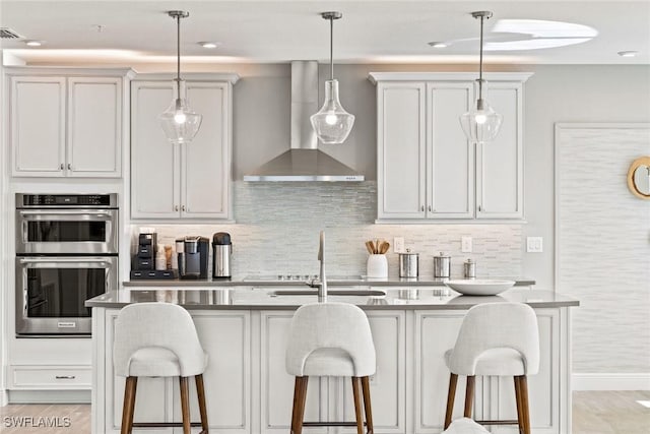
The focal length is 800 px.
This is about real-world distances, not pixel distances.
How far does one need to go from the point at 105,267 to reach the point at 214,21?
6.97ft

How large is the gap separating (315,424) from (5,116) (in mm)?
3559

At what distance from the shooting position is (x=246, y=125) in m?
6.68

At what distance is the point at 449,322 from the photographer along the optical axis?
4453 millimetres

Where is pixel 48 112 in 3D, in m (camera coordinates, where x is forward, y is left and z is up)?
(6.15, 2.12, 0.80)

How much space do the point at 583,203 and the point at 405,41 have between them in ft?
7.10

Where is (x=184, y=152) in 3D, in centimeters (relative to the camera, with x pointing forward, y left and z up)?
(634, 111, 51)

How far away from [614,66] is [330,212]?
8.74ft

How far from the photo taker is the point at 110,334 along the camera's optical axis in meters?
4.46

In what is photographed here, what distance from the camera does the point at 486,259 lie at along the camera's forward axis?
6680mm

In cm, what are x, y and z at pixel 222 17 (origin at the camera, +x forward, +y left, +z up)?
(496, 63, 123)

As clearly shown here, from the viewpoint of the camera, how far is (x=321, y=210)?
22.0ft

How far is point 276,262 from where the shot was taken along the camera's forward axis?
6676 millimetres

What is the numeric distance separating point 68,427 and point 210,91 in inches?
107

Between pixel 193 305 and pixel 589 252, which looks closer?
pixel 193 305

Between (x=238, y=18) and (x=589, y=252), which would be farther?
(x=589, y=252)

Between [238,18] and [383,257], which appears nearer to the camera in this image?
[238,18]

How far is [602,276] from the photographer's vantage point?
6.67 m

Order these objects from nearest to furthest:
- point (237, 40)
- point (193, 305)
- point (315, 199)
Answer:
point (193, 305), point (237, 40), point (315, 199)

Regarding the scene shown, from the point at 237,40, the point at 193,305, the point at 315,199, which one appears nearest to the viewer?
the point at 193,305

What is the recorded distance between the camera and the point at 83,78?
6.16 meters

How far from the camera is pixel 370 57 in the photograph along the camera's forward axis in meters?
6.43

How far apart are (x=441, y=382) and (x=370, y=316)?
55 centimetres
